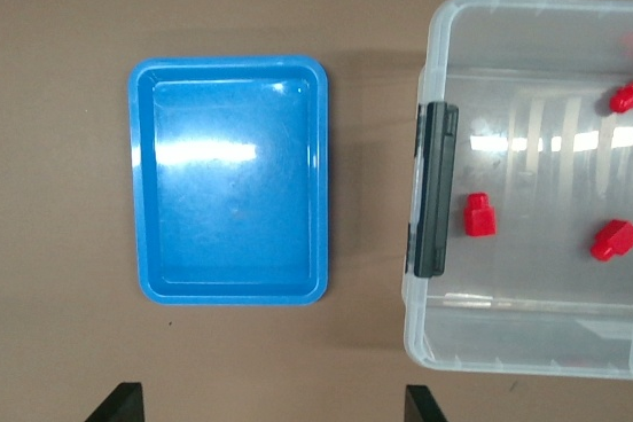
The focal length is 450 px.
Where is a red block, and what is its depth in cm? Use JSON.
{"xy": [478, 216], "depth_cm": 58.4}
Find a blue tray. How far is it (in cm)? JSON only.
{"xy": [142, 192], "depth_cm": 60.4}
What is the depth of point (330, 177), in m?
0.621
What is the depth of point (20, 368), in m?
0.672
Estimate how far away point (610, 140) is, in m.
0.597
